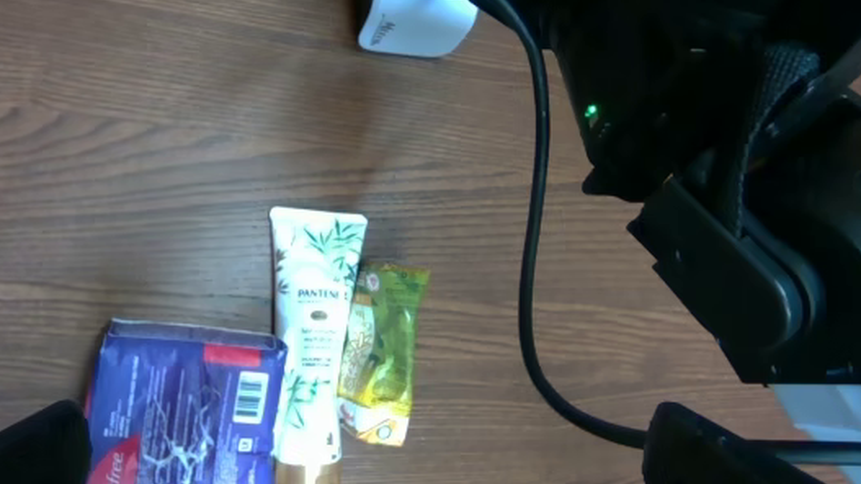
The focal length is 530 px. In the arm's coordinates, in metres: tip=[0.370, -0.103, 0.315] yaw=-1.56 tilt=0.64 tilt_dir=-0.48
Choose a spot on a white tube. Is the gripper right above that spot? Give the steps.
White tube: at (317, 236)
Where the gripper would land: (218, 332)
Error right in the image ≈ 0.074 m
Error up in the image ≈ 0.071 m
Image right, in the arm's axes = (cos(yaw), sin(yaw)) = (cos(-1.56), sin(-1.56)) = (0.011, -1.000)
Image up, in the arm's axes = (-sin(yaw), cos(yaw)) = (1.000, 0.011)
Move = error right × image right + error up × image up = 0.074 × (0.011, -1.000) + 0.071 × (1.000, 0.011) = (0.072, -0.073) m
New position = tip + move = (0.370, -0.103) + (0.072, -0.073) = (0.442, -0.176) m
Length of the move = √(0.072² + (-0.073)²) = 0.103 m
Lined up (within 0.02 m)? 0.103 ≥ 0.02, so no
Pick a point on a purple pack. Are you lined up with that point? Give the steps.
Purple pack: at (183, 396)
Where the gripper would land: (218, 332)
Error right in the image ≈ -0.022 m
Error up in the image ≈ -0.040 m
Image right, in the arm's axes = (cos(yaw), sin(yaw)) = (cos(-1.56), sin(-1.56)) = (0.011, -1.000)
Image up, in the arm's axes = (-sin(yaw), cos(yaw)) = (1.000, 0.011)
Move = error right × image right + error up × image up = -0.022 × (0.011, -1.000) + (-0.040) × (1.000, 0.011) = (-0.040, 0.022) m
New position = tip + move = (0.370, -0.103) + (-0.040, 0.022) = (0.330, -0.081) m
Length of the move = √((-0.040)² + 0.022²) = 0.046 m
Lined up (within 0.02 m)? 0.046 ≥ 0.02, so no
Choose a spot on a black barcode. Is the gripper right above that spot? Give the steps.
Black barcode: at (252, 386)
Where the gripper would land: (218, 332)
Error right in the image ≈ 0.021 m
Error up in the image ≈ -0.035 m
Image right, in the arm's axes = (cos(yaw), sin(yaw)) = (cos(-1.56), sin(-1.56)) = (0.011, -1.000)
Image up, in the arm's axes = (-sin(yaw), cos(yaw)) = (1.000, 0.011)
Move = error right × image right + error up × image up = 0.021 × (0.011, -1.000) + (-0.035) × (1.000, 0.011) = (-0.035, -0.021) m
New position = tip + move = (0.370, -0.103) + (-0.035, -0.021) = (0.335, -0.124) m
Length of the move = √((-0.035)² + (-0.021)²) = 0.041 m
Lined up (within 0.02 m)? 0.041 ≥ 0.02, so no
